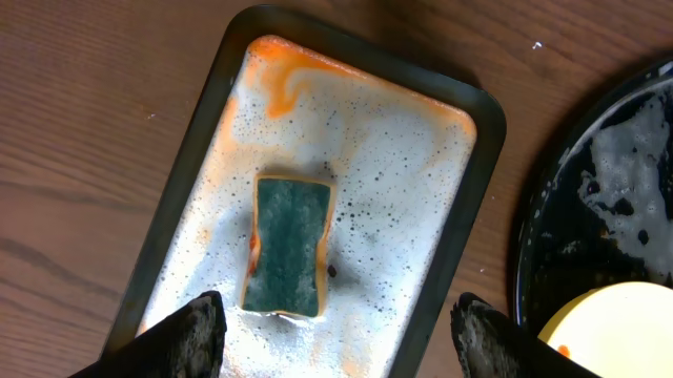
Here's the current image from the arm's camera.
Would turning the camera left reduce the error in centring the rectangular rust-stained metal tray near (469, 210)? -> no
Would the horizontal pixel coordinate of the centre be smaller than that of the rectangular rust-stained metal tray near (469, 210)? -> yes
